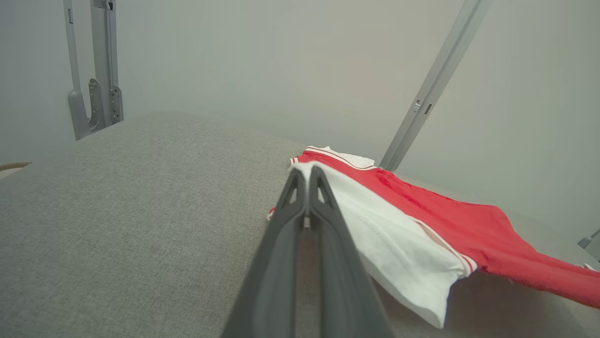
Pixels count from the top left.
[request] For this photo, is the grey metal post at (436,85) or the spot at (127,322) closer to the camera?
[reply] the spot at (127,322)
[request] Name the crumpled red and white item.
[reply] A piece of clothing
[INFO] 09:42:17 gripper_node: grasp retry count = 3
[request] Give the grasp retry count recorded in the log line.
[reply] 3
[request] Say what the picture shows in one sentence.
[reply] A gripper's dark fingers point towards a red and white garment lying on a grey surface in front of a pale wall.
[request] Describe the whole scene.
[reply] A red and white piece of clothing lies crumpled on a grey, fabric-like surface, with part of it stretching off to the right. Two dark grey gripper fingers reach in from the bottom of the view, their tips close together in front of the cloth. Behind is a plain pale wall with grey metal strips or posts against it.
